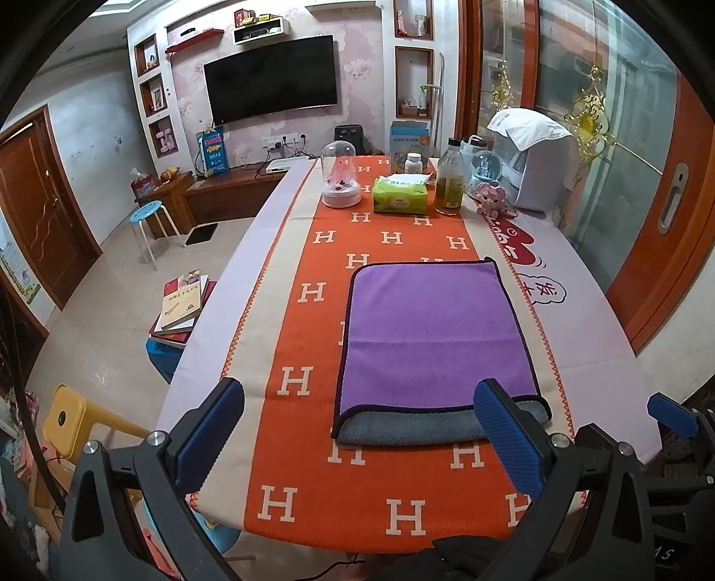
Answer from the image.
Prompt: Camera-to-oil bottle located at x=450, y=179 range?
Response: 596 mm

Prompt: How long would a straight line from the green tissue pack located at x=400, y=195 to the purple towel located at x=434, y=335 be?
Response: 386 mm

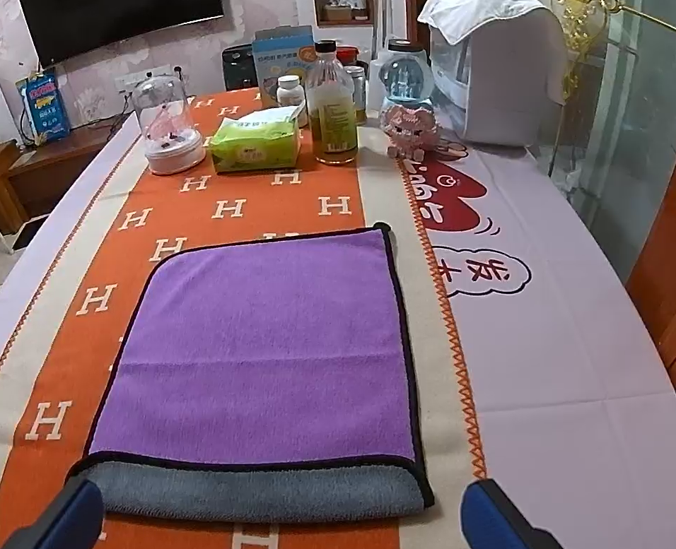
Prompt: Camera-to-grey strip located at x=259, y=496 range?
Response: 290 mm

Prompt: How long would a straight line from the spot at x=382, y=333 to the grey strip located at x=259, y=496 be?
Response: 198 mm

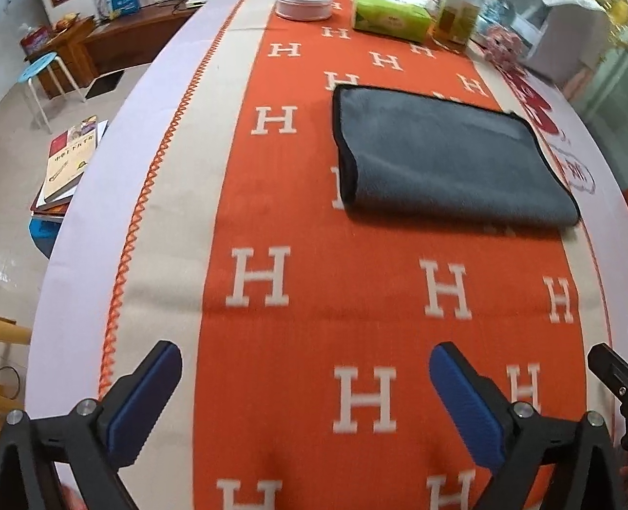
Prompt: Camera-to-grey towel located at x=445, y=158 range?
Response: 279 mm

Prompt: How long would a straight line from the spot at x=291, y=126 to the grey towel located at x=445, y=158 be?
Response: 164 mm

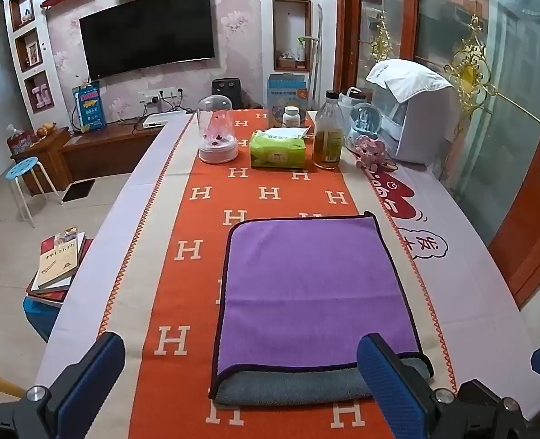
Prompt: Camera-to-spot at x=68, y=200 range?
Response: 1895 mm

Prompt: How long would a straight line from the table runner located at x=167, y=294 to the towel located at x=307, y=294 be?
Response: 219 mm

